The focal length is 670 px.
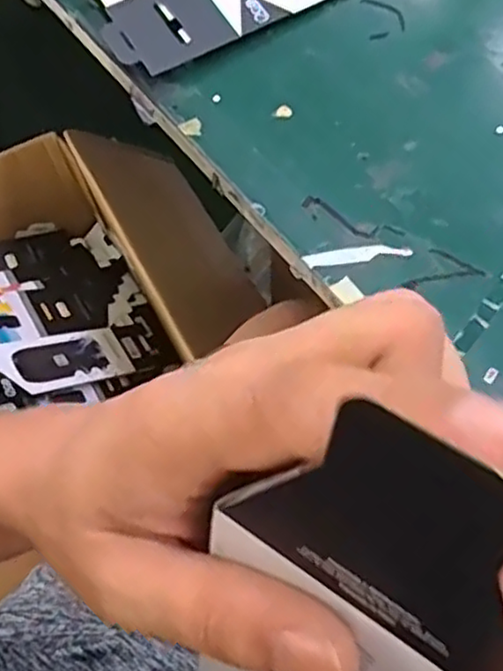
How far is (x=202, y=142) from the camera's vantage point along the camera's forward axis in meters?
0.474

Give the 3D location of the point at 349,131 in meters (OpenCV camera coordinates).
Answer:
(0.068, -0.142, 0.474)

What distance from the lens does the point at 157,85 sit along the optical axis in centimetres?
48.9

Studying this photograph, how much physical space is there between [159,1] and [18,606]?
0.464 meters

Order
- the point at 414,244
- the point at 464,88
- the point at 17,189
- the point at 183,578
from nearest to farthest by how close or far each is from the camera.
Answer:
1. the point at 183,578
2. the point at 414,244
3. the point at 464,88
4. the point at 17,189

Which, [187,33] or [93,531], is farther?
[187,33]

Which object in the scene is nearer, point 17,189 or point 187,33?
point 187,33

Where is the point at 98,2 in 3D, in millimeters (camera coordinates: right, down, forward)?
(-117, -253, 517)

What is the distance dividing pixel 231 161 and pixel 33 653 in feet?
1.122

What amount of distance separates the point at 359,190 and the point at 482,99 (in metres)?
0.119

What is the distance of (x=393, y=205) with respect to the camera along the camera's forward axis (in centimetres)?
44.4

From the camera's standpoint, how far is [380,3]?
526 millimetres

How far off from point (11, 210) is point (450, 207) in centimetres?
67.9

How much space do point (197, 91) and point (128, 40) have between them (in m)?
0.063

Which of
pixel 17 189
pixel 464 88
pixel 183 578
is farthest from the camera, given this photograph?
pixel 17 189

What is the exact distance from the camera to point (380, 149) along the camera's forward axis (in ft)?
1.527

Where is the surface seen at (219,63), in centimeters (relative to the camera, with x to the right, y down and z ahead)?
(-2.4, -19.9, 50.0)

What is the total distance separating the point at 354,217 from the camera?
1.454ft

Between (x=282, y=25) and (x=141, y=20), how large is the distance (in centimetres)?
10.5

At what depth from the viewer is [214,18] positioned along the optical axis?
0.507m

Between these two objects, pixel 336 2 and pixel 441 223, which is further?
pixel 336 2

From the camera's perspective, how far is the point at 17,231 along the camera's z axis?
38.03 inches

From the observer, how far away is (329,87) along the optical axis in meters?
0.489
